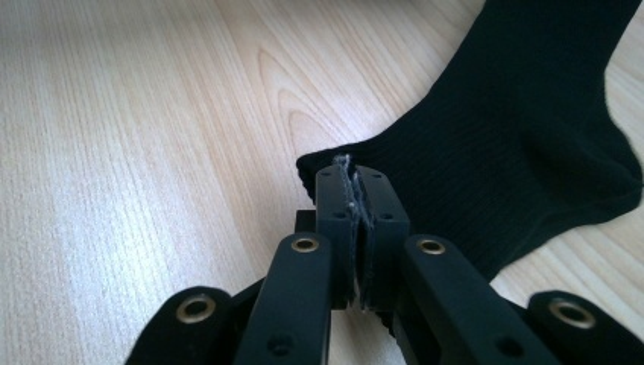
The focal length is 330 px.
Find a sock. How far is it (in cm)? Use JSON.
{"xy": [506, 160], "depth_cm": 16.1}
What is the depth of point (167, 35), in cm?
18.1
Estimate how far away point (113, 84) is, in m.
0.16
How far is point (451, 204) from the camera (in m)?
0.14
